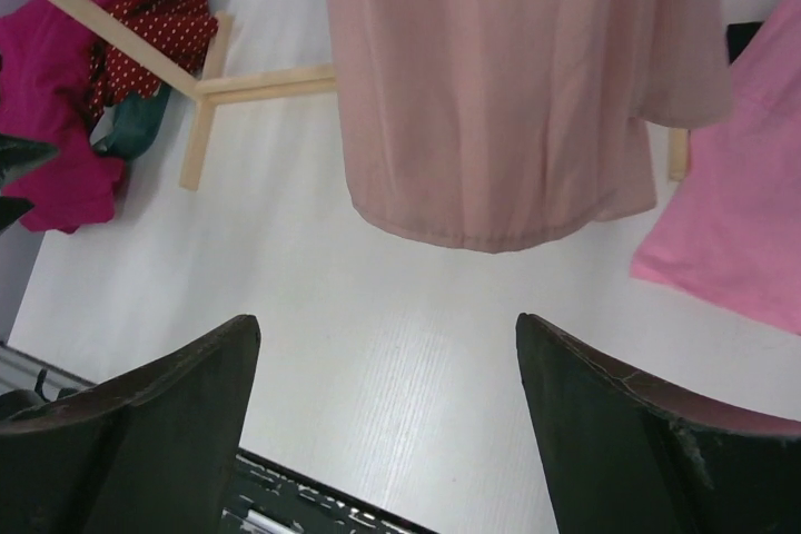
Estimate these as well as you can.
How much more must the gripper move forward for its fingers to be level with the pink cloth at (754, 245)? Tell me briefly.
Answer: Approx. 187 millimetres.
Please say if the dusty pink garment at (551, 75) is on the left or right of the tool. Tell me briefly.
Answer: Right for the dusty pink garment at (551, 75).
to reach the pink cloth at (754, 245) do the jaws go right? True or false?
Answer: True
